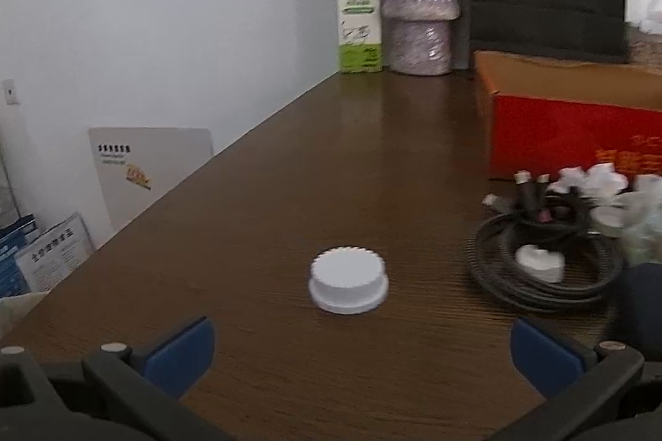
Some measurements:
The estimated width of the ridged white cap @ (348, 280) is 40mm.
